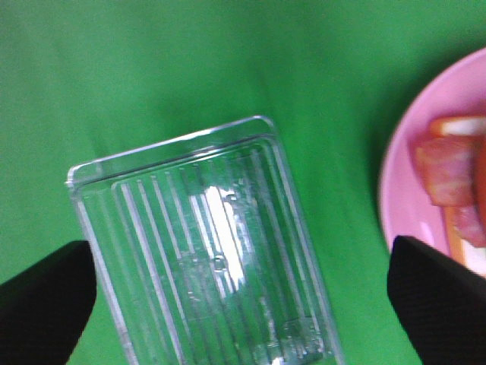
fingers -> the plate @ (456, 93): lateral, vertical, depth (cm)? 15.0 cm to the right; 2.7 cm up; 15.6 cm forward.
